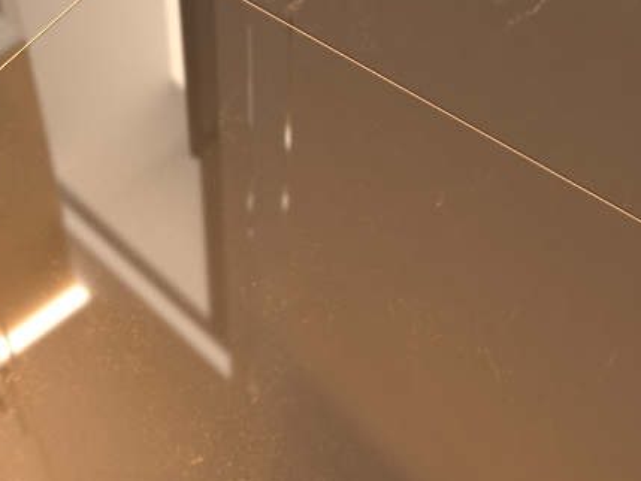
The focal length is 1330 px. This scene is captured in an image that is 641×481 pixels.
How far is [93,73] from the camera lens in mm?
1932

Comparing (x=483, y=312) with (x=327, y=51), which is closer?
(x=483, y=312)

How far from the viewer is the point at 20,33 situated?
6.45 ft

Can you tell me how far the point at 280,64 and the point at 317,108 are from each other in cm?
10

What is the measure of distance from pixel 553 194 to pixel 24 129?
739 mm

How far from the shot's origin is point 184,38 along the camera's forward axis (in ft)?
6.49

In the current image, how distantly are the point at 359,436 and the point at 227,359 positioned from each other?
0.20 meters

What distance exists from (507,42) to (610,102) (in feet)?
0.60

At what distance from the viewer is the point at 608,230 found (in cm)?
182

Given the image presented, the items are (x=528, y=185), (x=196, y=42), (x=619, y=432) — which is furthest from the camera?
(x=196, y=42)

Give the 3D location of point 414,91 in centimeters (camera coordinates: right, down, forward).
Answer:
(14, -22, 194)

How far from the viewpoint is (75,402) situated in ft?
5.39

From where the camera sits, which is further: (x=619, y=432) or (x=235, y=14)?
(x=235, y=14)

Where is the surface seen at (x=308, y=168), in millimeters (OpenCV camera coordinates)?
(-16, -101, 1854)

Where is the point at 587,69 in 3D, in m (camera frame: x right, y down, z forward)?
(0.40, -0.26, 1.98)

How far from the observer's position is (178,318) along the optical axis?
171 cm

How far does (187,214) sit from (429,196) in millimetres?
332

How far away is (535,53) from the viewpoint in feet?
6.54

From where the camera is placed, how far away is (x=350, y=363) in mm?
1684

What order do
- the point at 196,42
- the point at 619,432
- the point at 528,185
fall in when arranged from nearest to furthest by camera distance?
the point at 619,432, the point at 528,185, the point at 196,42

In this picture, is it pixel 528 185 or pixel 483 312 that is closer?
pixel 483 312

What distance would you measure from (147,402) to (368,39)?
0.67 metres

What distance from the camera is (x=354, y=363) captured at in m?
1.69
